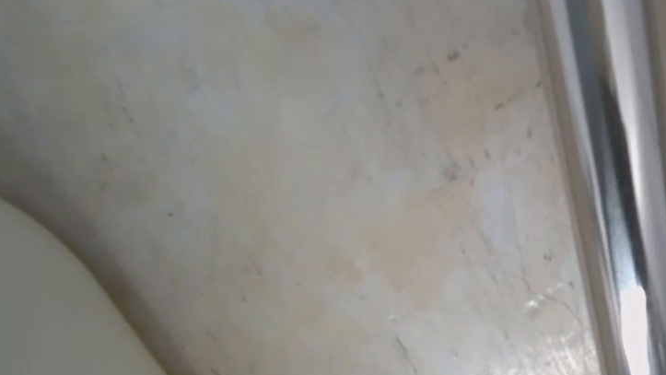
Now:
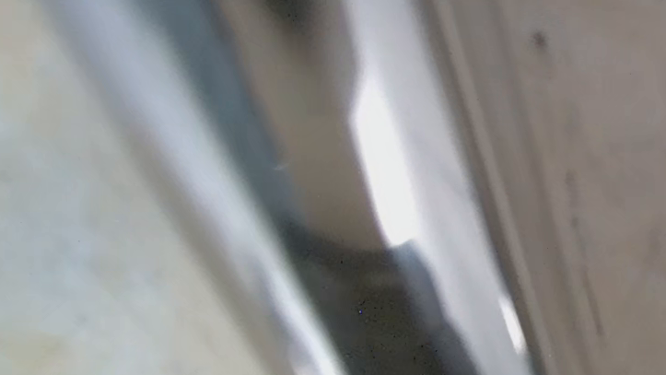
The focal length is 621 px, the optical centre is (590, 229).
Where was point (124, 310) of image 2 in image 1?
out of view
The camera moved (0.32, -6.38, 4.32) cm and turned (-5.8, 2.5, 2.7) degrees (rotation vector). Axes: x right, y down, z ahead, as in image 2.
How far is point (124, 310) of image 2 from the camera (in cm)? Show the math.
Same point in image 1: out of view, so can't triangulate
Estimated depth ~ 7.7 cm
